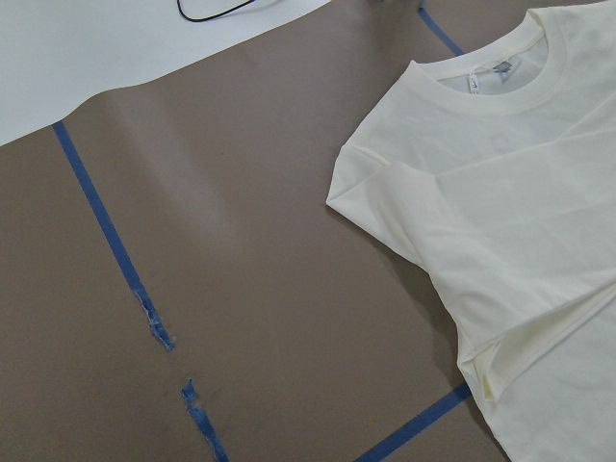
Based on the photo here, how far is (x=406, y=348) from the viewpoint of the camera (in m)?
0.351

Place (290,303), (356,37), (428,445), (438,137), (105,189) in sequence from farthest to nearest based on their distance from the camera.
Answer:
(356,37), (438,137), (105,189), (290,303), (428,445)

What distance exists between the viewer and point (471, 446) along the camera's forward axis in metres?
0.323

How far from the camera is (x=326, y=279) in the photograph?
1.226ft

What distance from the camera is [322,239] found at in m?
0.389

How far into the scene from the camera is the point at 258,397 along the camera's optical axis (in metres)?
0.334

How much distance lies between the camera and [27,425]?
1.062ft

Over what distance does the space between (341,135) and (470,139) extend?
4.91 inches

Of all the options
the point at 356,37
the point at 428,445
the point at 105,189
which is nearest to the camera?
the point at 428,445

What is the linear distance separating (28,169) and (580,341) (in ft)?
1.636

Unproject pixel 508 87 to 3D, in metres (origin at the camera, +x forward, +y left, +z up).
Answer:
(0.461, -0.206, 0.151)

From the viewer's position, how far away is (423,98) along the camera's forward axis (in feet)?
1.483

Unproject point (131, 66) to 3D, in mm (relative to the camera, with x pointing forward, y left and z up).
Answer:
(606, 240, 226)

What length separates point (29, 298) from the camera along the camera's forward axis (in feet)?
1.188

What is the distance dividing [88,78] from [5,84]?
0.356 ft

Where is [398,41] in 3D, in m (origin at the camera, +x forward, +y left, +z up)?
(0.486, -0.098, 0.209)

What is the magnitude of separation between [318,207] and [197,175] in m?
0.115

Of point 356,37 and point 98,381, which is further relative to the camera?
point 356,37

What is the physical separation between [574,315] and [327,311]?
0.199 metres

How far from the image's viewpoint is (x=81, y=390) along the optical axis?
33.4 centimetres

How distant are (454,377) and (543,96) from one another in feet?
0.997

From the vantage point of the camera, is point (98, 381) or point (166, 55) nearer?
point (98, 381)

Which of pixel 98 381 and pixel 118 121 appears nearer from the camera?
pixel 98 381
